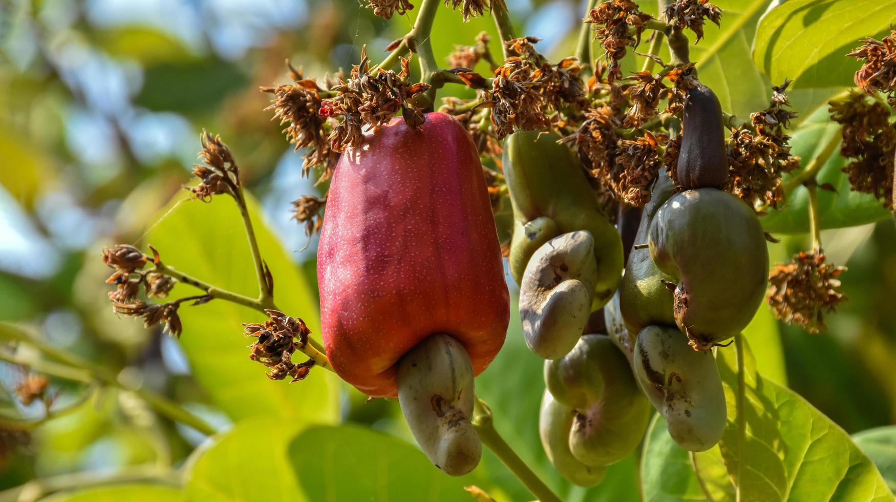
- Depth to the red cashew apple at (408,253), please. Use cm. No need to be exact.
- 37 cm
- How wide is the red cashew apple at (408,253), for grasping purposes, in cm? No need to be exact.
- 5 cm
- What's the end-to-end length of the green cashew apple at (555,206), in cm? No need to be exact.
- 5 cm
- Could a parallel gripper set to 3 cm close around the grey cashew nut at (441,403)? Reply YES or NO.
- YES
